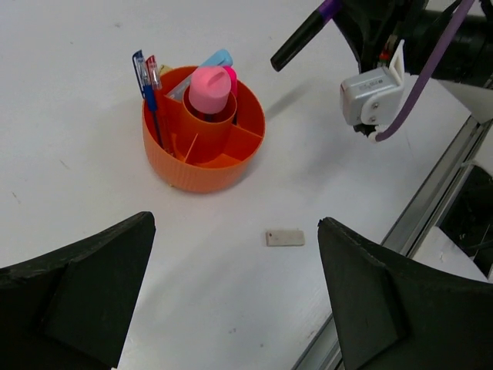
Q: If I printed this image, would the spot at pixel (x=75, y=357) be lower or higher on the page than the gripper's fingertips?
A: Lower
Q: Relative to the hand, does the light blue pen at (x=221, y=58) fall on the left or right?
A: Left
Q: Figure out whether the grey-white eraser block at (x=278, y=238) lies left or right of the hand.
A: Right
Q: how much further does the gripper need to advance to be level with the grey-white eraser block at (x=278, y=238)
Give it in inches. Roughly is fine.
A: 5 in
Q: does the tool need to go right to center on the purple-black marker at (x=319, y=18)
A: Yes
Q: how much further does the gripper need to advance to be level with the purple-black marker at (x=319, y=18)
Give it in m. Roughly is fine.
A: 0.27 m
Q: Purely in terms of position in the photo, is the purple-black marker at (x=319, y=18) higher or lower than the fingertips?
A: Higher
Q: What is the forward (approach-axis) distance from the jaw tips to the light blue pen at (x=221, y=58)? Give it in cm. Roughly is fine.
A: 26 cm
